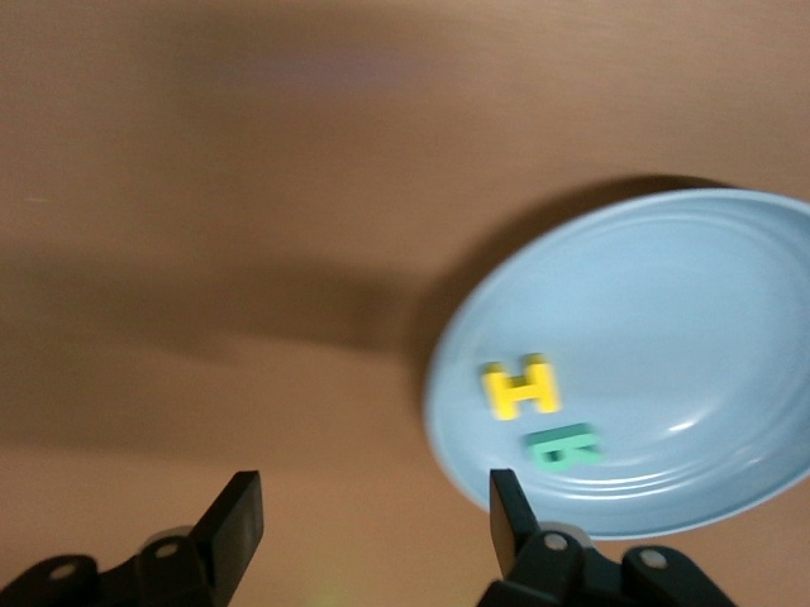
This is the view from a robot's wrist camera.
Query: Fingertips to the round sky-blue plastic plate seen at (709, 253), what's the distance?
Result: Close to 0.163 meters.
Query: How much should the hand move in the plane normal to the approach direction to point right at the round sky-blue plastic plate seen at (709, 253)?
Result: Move the gripper 0.136 meters to the right and 0.076 meters up.
